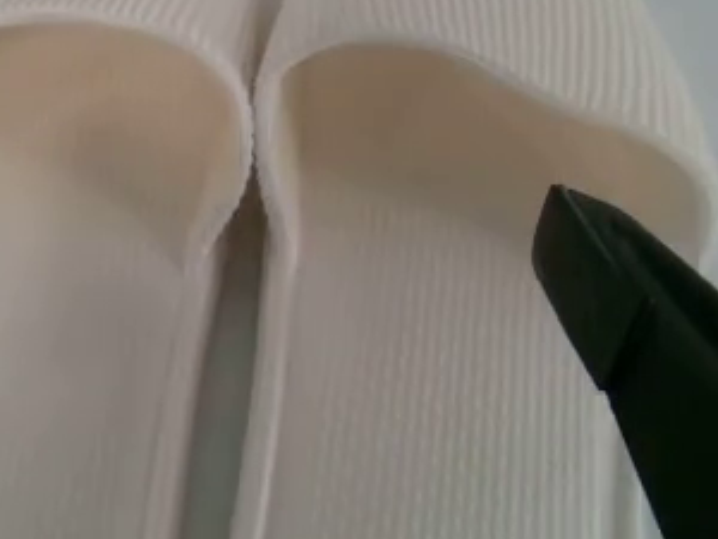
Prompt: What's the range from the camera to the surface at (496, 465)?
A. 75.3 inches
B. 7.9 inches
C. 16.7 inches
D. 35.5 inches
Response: B

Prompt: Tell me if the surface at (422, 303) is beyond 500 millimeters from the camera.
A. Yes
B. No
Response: B

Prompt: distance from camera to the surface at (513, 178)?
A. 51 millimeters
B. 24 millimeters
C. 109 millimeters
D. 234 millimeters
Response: D

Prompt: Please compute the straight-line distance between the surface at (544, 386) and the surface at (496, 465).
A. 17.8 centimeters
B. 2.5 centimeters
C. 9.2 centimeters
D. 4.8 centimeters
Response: B

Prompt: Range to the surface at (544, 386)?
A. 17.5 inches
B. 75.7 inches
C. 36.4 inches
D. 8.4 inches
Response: D

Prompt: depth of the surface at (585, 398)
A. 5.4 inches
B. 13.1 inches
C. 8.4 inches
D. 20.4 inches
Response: C

